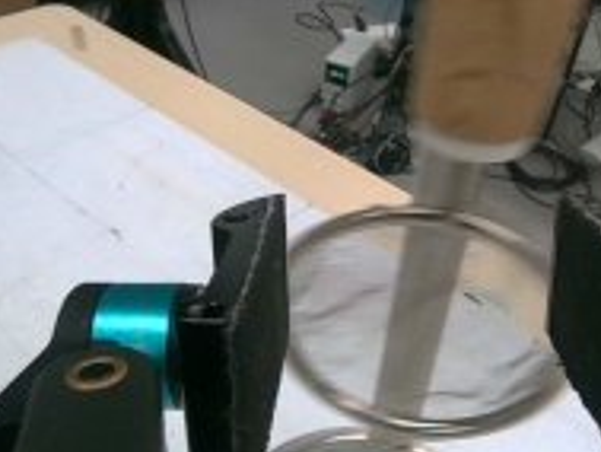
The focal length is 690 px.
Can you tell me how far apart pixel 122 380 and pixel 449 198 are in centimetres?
13.5

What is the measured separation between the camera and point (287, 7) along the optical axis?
2458 millimetres

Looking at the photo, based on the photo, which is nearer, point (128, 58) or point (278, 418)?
point (278, 418)

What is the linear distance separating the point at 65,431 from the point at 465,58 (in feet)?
0.412

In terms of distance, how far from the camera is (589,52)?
2347 millimetres

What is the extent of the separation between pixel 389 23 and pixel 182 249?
6.793 ft

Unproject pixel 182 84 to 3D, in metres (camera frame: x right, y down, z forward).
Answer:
(-0.116, -0.141, 0.700)

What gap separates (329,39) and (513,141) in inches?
86.33

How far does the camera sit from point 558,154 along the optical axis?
1794 mm

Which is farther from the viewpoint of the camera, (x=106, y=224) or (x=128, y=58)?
(x=128, y=58)

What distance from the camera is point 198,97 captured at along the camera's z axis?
2.224 ft

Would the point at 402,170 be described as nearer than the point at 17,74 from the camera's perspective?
No

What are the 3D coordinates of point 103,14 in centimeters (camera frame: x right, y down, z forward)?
(-53.4, -57.8, 192.5)

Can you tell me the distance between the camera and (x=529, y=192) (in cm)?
171.9

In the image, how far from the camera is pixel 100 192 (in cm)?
54.4

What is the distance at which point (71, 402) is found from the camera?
6.3 centimetres

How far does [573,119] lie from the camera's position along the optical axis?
1994 mm
